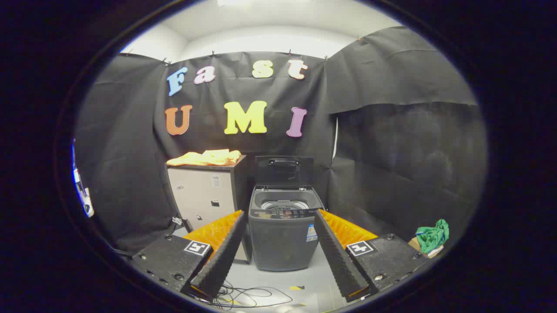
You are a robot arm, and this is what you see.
> I need the actual distance from point (295, 232) to the open-lidded grey washing machine near (283, 230), not the on-screen one. Use cm.
6.6 centimeters.
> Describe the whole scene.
A fisheye view shows a small area enclosed by black curtains, with colourful letters spelling "Fast UMI" on the back one. A dark grey top-loading washing machine stands open beside a pale cabinet with yellow-orange fabric on top. Two gripper fingers with orange parts and black-and-white markers reach in from the bottom, and there are cables on the floor and a green bundle at the right.
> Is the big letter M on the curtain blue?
No, the M is yellow.
> what is distance of the open-lidded grey washing machine near (283, 230) to the camera
Use cm.
59.8 centimeters.
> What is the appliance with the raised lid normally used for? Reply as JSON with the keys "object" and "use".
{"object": "washing machine", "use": "washing clothes and other laundry"}
